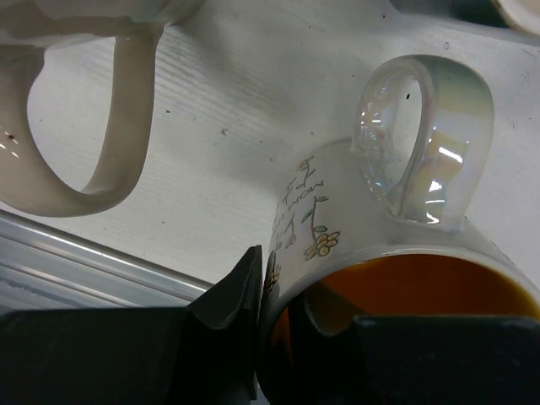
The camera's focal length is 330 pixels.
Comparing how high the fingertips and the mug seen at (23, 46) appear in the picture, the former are lower.
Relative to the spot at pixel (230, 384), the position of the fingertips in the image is higher.
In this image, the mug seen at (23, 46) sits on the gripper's left.
